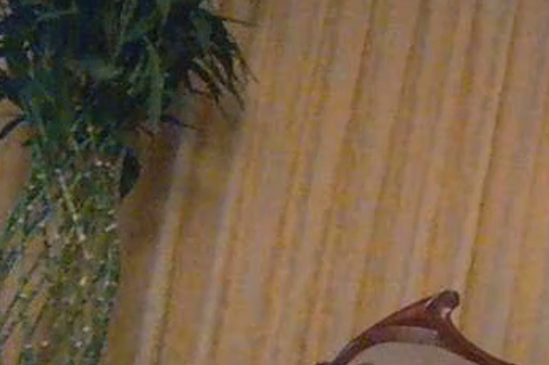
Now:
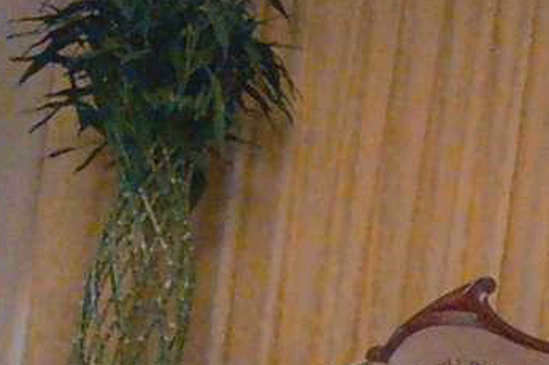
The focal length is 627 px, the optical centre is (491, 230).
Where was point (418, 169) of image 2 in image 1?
[382, 169]
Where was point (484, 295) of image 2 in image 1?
[447, 311]
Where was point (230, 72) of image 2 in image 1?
[174, 46]
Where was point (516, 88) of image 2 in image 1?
[493, 89]
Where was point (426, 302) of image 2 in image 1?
[383, 314]
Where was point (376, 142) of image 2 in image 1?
[338, 137]
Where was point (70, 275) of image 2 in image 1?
out of view
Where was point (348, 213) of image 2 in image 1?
[302, 213]
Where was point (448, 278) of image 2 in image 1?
[408, 290]
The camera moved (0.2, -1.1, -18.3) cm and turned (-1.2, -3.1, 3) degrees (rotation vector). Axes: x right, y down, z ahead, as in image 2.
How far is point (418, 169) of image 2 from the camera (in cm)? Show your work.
Same point in image 1: (382, 169)
Lens distortion: small
Corrected for the turn = (382, 169) rotated by (1.2, 3.1, -3) degrees = (413, 161)
Parallax in y = 161 - 169 = -8 px, too small to triangulate
Depth ≈ 248.2 cm
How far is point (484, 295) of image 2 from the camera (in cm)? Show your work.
Same point in image 1: (447, 311)
Lens distortion: small
Corrected for the turn = (447, 311) rotated by (1.2, 3.1, -3) degrees = (485, 299)
Parallax in y = 299 - 295 = 4 px, too small to triangulate
Depth ≈ 197.0 cm
